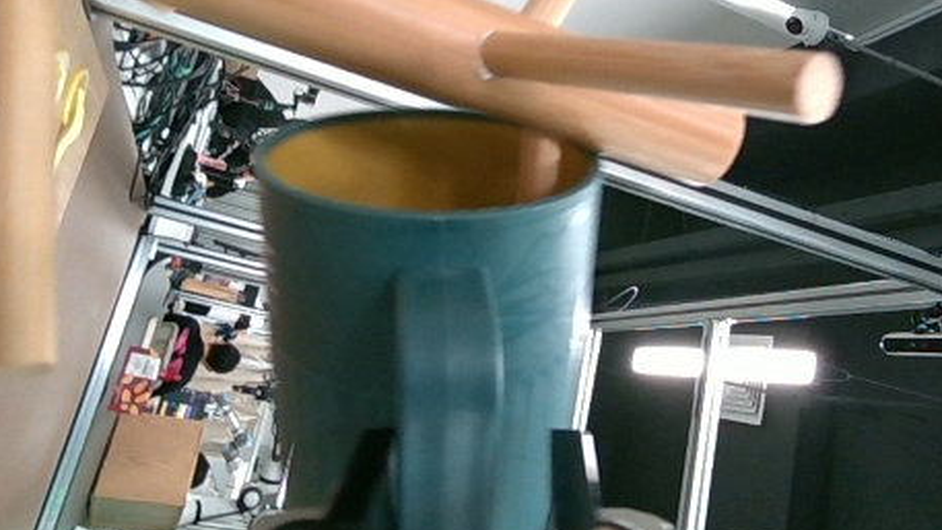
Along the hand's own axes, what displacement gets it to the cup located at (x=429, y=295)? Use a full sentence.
It's 0.6 centimeters to the left, 4.4 centimeters up and 2.8 centimeters back.
